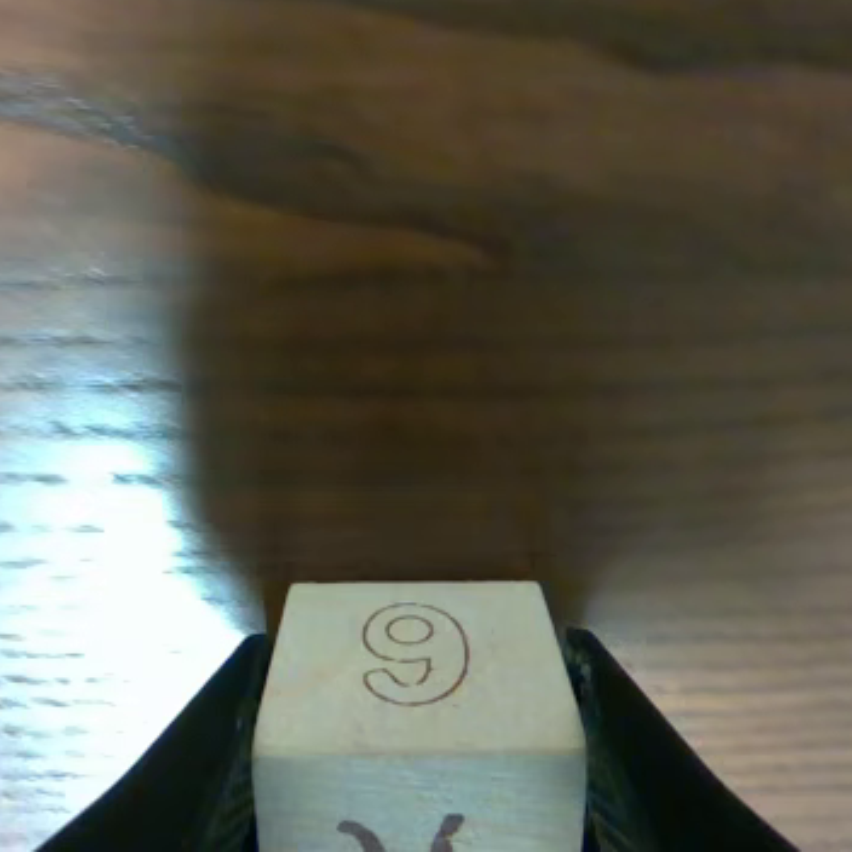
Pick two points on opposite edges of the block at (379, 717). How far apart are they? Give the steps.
Physical span ≈ 3.0 cm
Edge pixels: (260, 717), (577, 717)
Span in the image = 577 − 260 = 317 px
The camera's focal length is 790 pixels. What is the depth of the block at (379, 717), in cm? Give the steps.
Depth = focal length × physical span / span in the image = 790 × 3.0 / 317 = 7.5 cm
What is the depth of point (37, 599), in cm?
9.8
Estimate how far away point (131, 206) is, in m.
0.08
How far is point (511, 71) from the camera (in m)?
0.08
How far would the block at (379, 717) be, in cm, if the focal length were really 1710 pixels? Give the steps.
Depth = focal length × physical span / span in the image = 1710 × 3.0 / 317 = 16.2 cm
